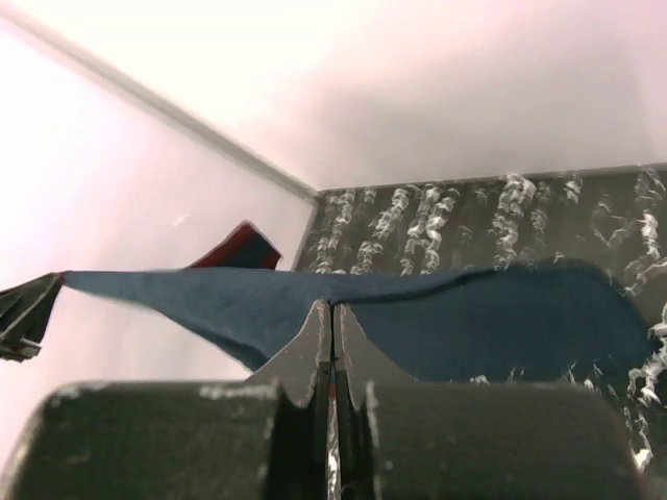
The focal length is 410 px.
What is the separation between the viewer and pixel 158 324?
839 mm

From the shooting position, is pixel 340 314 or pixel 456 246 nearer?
pixel 340 314

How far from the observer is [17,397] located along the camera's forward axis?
691mm

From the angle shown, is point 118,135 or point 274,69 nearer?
point 274,69

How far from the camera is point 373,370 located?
0.272 ft

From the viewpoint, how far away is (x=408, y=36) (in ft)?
1.42

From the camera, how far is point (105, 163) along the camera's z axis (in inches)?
29.57

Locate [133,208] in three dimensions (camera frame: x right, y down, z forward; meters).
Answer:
(-0.396, -0.089, 0.789)

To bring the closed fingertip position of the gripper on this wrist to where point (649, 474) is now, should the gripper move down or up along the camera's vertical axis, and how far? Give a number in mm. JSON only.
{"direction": "down", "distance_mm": 198}

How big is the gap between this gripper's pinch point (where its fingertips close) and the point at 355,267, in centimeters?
67.6

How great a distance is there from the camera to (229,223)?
0.92 metres

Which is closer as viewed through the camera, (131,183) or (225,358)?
(131,183)

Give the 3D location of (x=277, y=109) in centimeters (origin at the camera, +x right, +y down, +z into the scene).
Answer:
(-10.1, -24.3, 68.4)

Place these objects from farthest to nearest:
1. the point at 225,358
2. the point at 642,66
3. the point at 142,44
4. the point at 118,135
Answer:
the point at 225,358 → the point at 118,135 → the point at 142,44 → the point at 642,66

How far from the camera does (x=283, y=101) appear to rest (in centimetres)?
65.0

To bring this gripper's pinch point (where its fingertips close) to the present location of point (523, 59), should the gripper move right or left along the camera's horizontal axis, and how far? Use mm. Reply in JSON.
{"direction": "right", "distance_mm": 191}

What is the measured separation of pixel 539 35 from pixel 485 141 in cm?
20.5

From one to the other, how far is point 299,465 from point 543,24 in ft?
1.42

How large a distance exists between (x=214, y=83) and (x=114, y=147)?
0.810 feet

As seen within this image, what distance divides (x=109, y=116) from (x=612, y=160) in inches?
32.32

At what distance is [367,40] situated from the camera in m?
0.45

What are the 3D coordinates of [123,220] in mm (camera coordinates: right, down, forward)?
(-412, -66, 780)

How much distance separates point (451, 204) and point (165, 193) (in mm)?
560

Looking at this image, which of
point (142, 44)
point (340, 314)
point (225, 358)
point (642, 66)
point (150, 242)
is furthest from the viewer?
point (225, 358)

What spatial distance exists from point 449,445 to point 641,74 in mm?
489

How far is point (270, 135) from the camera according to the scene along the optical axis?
0.80m

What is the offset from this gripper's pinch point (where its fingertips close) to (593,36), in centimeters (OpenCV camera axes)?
(23.1, -21.5, 21.3)
